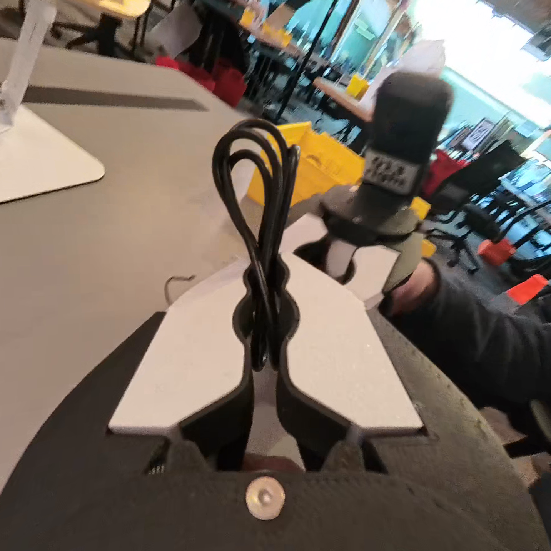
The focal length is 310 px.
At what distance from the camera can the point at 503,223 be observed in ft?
13.990

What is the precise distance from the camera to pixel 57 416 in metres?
0.063

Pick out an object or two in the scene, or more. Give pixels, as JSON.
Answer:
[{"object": "coiled black USB cable", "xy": [254, 185]}]

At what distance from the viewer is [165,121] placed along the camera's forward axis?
0.549 metres

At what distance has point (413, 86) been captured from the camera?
0.604 feet

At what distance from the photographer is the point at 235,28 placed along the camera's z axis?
289.6 cm

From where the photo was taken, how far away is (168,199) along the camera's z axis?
384 millimetres

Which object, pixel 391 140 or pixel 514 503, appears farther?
pixel 391 140

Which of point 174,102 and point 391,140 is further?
point 174,102

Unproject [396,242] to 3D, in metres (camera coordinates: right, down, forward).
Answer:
(0.084, -0.023, 0.218)

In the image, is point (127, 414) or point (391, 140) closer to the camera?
point (127, 414)

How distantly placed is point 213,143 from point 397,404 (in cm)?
60.3

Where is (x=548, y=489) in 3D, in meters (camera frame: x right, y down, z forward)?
(0.206, 0.162, 0.237)

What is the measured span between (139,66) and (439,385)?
0.864 m

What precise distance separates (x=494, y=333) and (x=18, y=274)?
1.477 ft

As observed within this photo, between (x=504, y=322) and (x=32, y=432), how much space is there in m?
0.431

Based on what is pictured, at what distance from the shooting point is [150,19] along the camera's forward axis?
454.4cm

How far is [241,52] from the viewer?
3.089 metres
